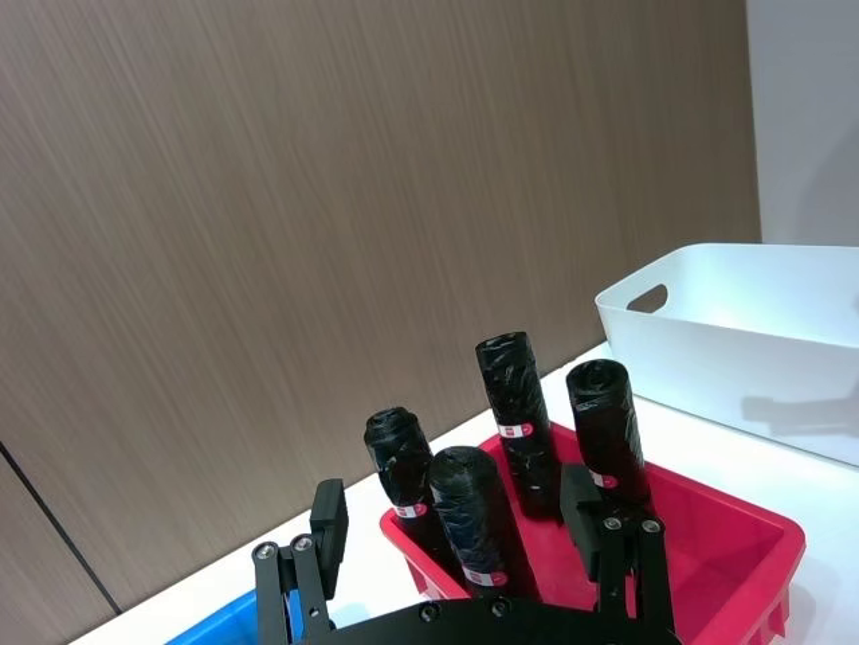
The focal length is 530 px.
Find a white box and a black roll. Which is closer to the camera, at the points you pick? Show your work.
White box: at (749, 346), depth ≈ 44.1 cm
Black roll: at (473, 504), depth ≈ 29.5 cm
Compare the depths: 29.5 < 44.1
Closer to the camera: black roll
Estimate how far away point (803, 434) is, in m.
0.44
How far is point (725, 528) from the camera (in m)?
0.35
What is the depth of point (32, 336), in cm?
44.8
